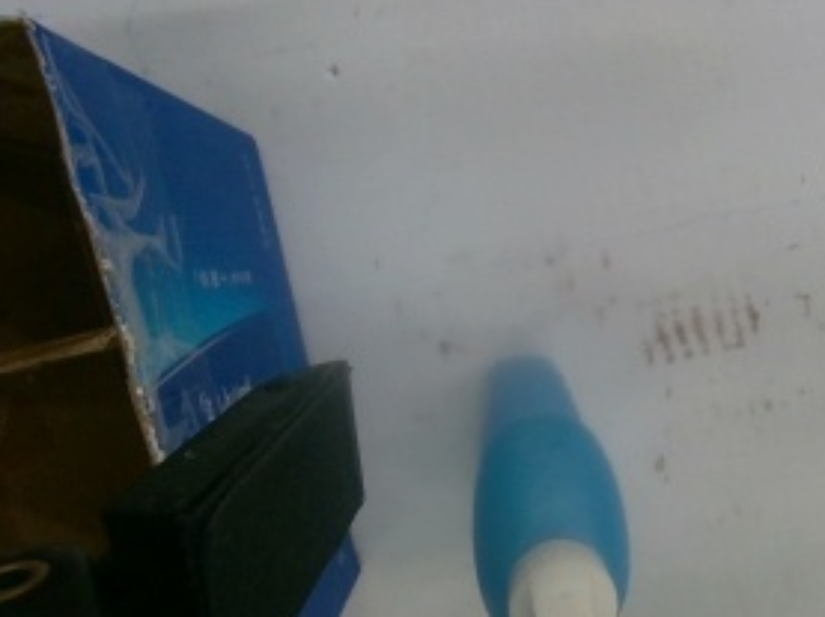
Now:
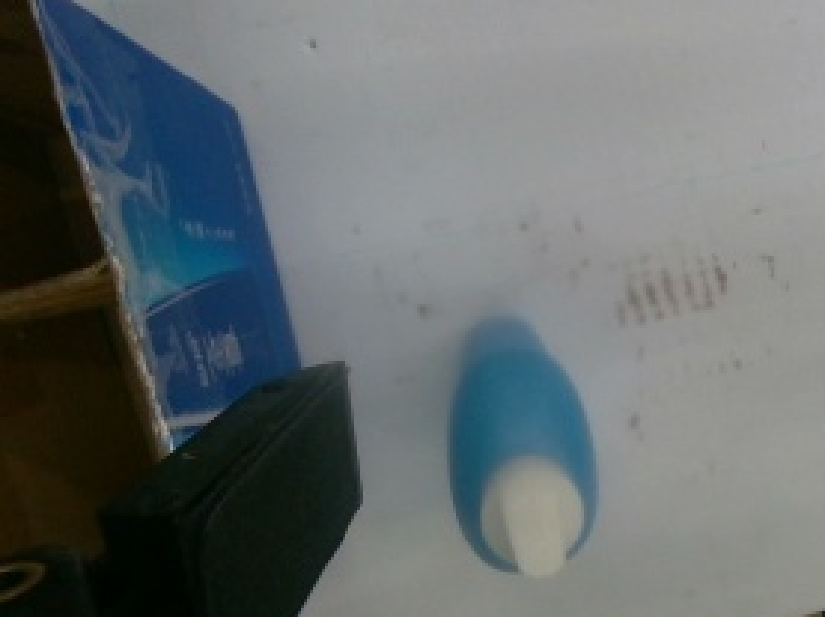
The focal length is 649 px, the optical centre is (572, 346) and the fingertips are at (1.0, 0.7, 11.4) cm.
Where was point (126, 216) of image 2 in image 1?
[137, 279]
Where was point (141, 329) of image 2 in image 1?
[152, 402]
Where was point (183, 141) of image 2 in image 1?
[199, 184]
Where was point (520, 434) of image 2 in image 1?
[550, 512]
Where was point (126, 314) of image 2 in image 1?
[136, 387]
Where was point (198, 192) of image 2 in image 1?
[213, 236]
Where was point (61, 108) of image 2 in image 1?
[70, 170]
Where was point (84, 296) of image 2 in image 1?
[93, 360]
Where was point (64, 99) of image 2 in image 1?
[73, 160]
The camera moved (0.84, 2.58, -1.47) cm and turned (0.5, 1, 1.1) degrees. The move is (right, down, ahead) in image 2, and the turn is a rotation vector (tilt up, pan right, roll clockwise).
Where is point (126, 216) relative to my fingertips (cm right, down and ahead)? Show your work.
Match in image 1: (137, 279)
Lens distortion: small
Corrected for the turn = (137, 279) rotated by (-0.5, -1, -1.1) degrees = (120, 293)
Parallax in y = 293 - 216 = 77 px
Pixels from centre = 293 - 346 = -53 px
Depth = (focal length · move down - pixels from centre · move ahead) / parallax = (649 · 2.58 - (-53) · (-1.47)) / 77 = (1674.42 - 77.91) / 77 = 1596.51 / 77 = 20.7 cm
Right of the camera ≈ -14.4 cm
Down from the camera ≈ -4.2 cm
Offset = (right, down, depth) - fingertips = (-14.4, -4.2, 20.7) - (1.0, 0.7, 11.4) = (-15.4, -4.9, 9.3) cm
Would closing now pinch that exact spot? no
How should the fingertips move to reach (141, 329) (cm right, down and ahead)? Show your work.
Match in image 1: (152, 402)
Lens distortion: small
Corrected for the turn = (152, 402) rotated by (-0.5, -1, -1.1) degrees = (137, 417)
Parallax in y = 417 - 329 = 88 px
Pixels from centre = 417 - 346 = 71 px
Depth = (focal length · move down - pixels from centre · move ahead) / parallax = (649 · 2.58 - 71 · (-1.47)) / 88 = (1674.42 - (-104.37)) / 88 = 1778.79 / 88 = 20.2 cm
Right of the camera ≈ -13.6 cm
Down from the camera ≈ -0.5 cm
Offset = (right, down, depth) - fingertips = (-13.6, -0.5, 20.2) - (1.0, 0.7, 11.4) = (-14.6, -1.2, 8.8) cm
Would closing now pinch that exact spot? no
